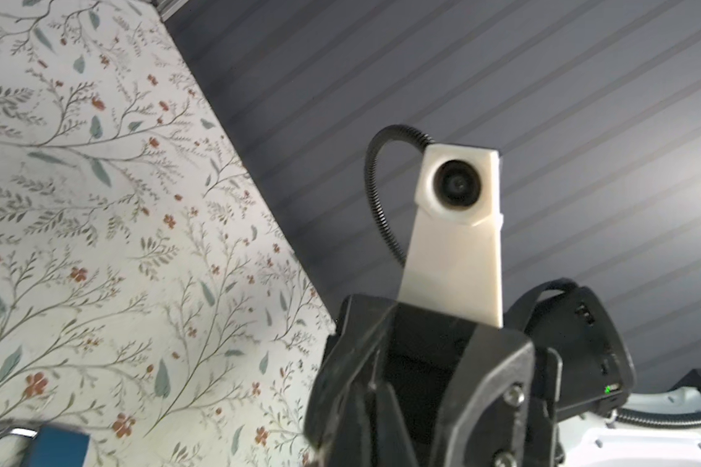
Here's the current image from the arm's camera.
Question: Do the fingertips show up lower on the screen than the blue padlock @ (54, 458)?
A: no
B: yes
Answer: A

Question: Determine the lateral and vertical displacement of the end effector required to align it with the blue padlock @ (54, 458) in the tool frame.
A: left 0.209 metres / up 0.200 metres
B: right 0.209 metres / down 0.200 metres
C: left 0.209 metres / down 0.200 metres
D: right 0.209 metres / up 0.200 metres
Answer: C

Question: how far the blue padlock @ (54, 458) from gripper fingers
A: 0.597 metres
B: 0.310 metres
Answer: B

